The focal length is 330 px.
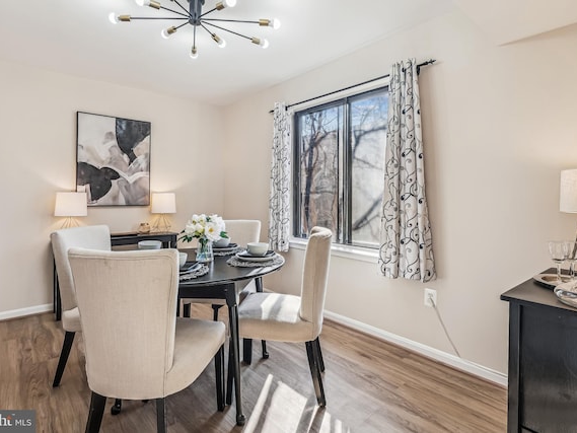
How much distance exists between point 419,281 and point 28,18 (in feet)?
11.1

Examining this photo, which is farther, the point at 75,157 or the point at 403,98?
the point at 75,157

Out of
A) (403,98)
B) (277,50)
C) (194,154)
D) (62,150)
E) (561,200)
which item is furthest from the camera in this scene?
(194,154)

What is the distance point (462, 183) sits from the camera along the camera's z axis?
223cm

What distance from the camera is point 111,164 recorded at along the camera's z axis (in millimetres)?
3751

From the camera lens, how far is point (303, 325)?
181 centimetres

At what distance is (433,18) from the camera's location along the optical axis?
233 centimetres

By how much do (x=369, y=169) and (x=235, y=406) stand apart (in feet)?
6.76

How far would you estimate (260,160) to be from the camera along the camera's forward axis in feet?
13.2

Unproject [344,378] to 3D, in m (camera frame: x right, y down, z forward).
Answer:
(0.36, 1.03, 2.12)

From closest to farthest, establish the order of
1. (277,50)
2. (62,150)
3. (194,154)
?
(277,50) → (62,150) → (194,154)

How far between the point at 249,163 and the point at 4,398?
306cm

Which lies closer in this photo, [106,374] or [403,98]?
[106,374]

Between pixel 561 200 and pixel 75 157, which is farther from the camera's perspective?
pixel 75 157

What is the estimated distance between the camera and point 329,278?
3131mm

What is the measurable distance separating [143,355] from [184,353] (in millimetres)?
200

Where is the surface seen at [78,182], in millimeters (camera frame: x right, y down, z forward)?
(-2238, -368, 3565)

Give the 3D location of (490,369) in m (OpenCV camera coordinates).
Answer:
(1.27, 0.97, 2.10)

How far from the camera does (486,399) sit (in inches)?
75.2

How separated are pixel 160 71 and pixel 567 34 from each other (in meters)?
3.27

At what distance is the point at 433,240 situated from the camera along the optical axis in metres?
2.38

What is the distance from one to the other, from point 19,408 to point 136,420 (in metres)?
0.68

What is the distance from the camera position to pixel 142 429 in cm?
166
